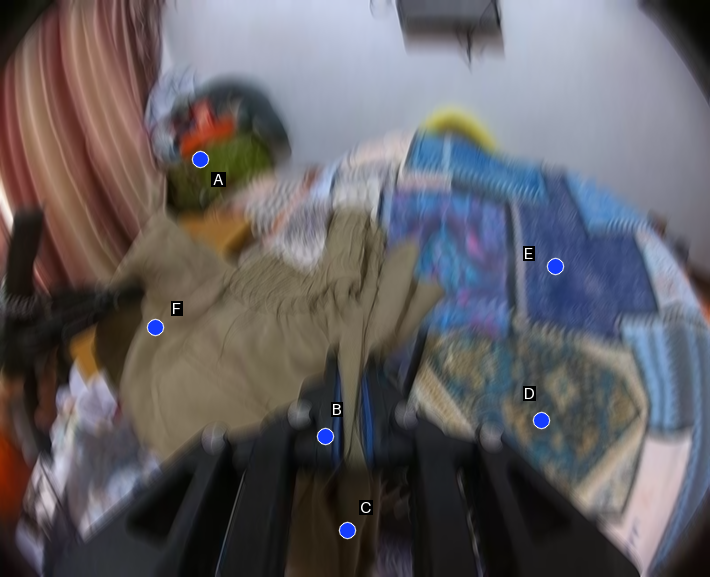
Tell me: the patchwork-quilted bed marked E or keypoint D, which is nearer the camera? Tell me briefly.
Keypoint D, I think.

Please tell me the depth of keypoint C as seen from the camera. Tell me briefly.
About 3.1 inches.

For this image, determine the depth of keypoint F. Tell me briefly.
The depth is 7.3 inches.

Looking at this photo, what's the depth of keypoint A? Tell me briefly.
About 41.3 inches from the camera.

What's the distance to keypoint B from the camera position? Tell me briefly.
Looks like 2.8 inches.

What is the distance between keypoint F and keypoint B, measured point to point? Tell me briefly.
7.6 inches

